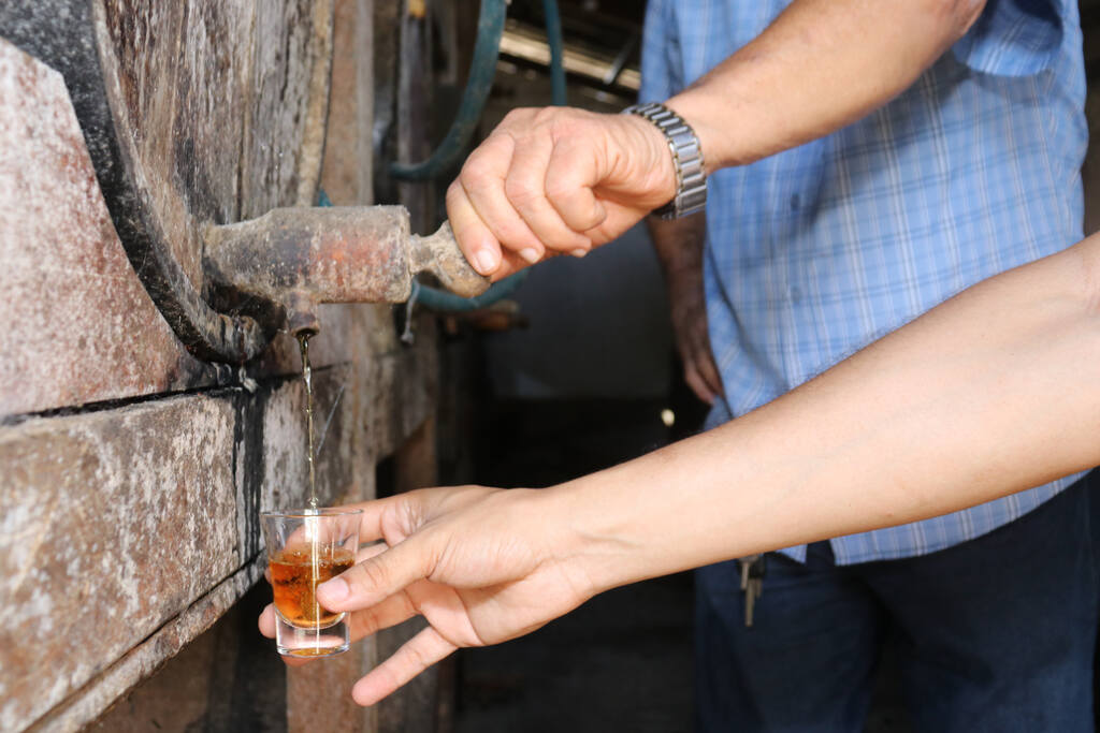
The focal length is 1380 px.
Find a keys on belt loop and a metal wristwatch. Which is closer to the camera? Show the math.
Keys on belt loop: pixel (751, 583), depth ≈ 93.4 cm
Metal wristwatch: pixel (680, 159), depth ≈ 76.7 cm
Comparison: 76.7 < 93.4
Closer: metal wristwatch
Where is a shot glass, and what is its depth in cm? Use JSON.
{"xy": [306, 570], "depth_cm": 67.8}
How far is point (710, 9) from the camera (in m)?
0.991
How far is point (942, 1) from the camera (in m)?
0.756
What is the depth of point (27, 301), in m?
0.497
